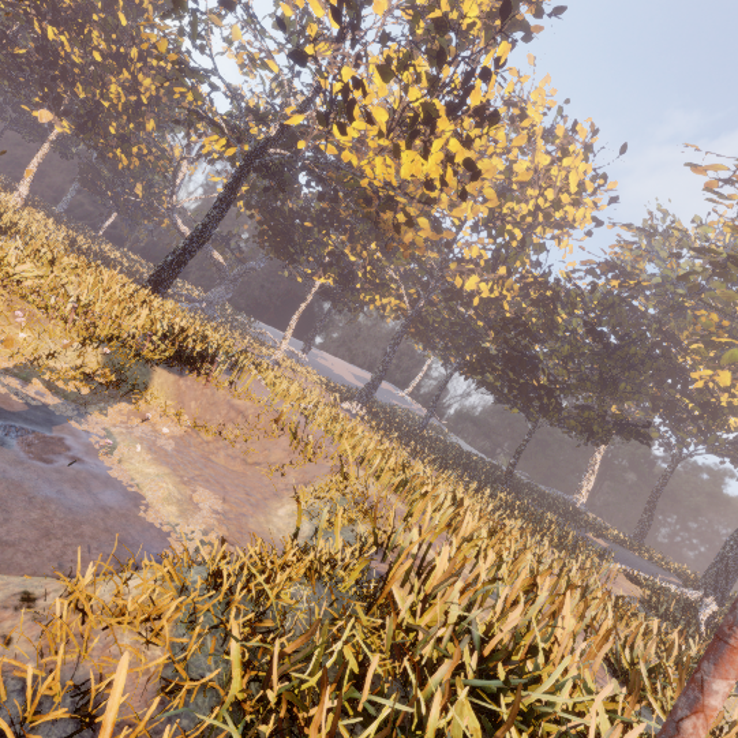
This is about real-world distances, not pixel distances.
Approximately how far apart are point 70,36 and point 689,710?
50956 millimetres

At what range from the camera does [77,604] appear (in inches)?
165

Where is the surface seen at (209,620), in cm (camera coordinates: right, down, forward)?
(-161, 252, 430)

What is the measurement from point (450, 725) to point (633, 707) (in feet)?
9.13

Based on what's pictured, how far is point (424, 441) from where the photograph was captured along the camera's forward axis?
45559 millimetres

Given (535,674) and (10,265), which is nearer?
(535,674)

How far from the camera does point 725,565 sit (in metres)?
28.0

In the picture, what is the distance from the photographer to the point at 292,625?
174 inches

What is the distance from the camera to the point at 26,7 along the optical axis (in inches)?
1263

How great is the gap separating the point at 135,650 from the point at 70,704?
1.71 feet

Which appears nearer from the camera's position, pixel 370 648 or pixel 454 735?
pixel 454 735

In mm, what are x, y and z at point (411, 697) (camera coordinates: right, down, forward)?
(388, 3118, 4153)

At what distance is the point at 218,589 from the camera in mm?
4656

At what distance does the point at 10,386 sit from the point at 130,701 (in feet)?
27.3

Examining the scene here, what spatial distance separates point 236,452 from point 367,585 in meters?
7.35

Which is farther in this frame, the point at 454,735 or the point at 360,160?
the point at 360,160

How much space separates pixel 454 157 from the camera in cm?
2042

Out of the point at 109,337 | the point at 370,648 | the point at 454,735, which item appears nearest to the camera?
the point at 454,735

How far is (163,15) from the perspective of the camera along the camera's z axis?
75.9 ft

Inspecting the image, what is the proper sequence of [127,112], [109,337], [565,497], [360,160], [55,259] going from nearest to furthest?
1. [109,337]
2. [55,259]
3. [360,160]
4. [127,112]
5. [565,497]

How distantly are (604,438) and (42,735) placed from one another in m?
37.1

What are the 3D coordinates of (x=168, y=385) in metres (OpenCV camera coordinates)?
(-5.88, 0.49, 12.46)

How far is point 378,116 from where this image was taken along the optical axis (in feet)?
68.9
